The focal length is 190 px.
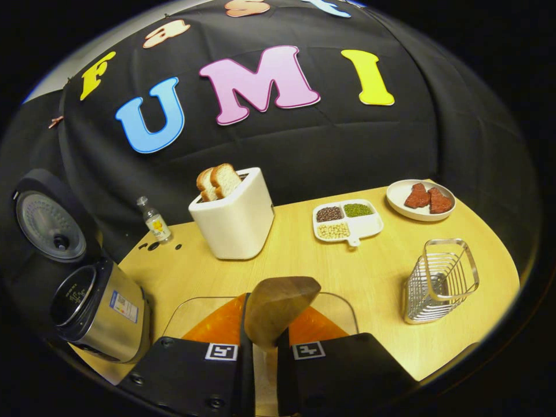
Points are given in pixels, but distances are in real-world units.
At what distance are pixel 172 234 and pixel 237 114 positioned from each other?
525 mm

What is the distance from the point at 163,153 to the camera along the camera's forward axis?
0.57 m

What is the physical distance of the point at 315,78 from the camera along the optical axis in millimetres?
470

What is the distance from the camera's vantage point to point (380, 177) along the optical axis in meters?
0.64

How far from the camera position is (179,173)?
609mm

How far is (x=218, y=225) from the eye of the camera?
0.34 meters

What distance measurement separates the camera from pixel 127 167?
57.6 cm

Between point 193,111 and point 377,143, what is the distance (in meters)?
0.66

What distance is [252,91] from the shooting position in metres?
0.49

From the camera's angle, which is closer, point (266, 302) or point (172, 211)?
point (266, 302)

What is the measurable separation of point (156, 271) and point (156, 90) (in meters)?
0.72

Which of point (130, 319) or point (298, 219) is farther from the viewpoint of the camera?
point (298, 219)

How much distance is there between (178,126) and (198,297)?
605 mm

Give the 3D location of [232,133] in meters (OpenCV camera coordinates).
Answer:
(-0.145, -0.282, 0.554)

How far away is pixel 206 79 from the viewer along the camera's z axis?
17.65 inches

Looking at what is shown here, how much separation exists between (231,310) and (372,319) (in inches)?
8.49

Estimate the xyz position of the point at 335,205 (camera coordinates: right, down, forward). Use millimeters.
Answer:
(155, -10, 488)

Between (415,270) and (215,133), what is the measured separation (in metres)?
0.66

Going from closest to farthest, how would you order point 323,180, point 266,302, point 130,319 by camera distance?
point 266,302, point 130,319, point 323,180

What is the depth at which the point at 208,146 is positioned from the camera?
56.9cm

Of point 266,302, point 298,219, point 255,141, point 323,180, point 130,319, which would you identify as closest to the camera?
point 266,302

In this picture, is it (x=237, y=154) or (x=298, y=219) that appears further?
(x=237, y=154)

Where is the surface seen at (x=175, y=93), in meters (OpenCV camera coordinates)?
(-0.347, -0.467, 0.457)
